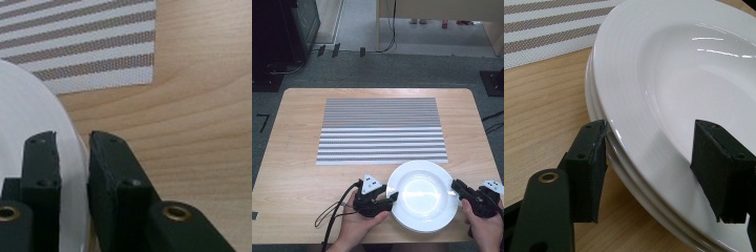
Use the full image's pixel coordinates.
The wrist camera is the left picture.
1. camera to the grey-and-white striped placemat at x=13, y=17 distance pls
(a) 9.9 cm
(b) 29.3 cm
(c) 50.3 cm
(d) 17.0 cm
(b) 29.3 cm
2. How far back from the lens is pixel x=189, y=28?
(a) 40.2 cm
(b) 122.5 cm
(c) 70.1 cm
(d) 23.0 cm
(d) 23.0 cm
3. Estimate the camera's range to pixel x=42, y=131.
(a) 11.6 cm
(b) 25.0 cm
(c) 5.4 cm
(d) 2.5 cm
(a) 11.6 cm
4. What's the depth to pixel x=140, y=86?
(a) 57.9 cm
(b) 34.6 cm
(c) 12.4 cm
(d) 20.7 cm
(d) 20.7 cm
